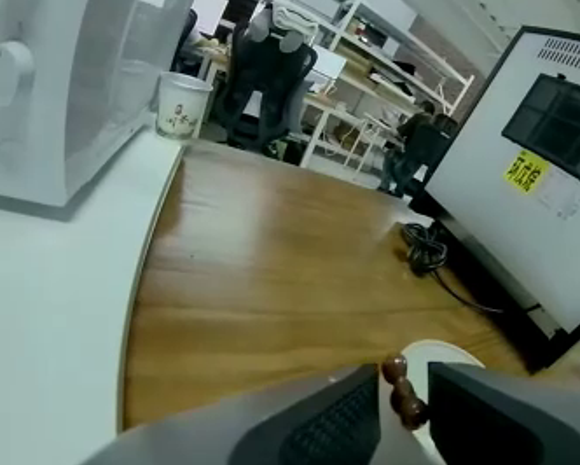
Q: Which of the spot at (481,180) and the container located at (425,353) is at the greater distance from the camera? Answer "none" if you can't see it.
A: When the spot at (481,180) and the container located at (425,353) are compared by camera distance, the farther is the spot at (481,180).
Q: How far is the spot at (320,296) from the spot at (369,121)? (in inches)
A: The straight-line distance between the spot at (320,296) and the spot at (369,121) is 128.5 in.
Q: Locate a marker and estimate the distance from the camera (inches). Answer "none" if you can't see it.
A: none
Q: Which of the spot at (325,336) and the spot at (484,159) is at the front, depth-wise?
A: Comparing how far the spot at (325,336) and the spot at (484,159) are from the camera, the nearer is the spot at (325,336).
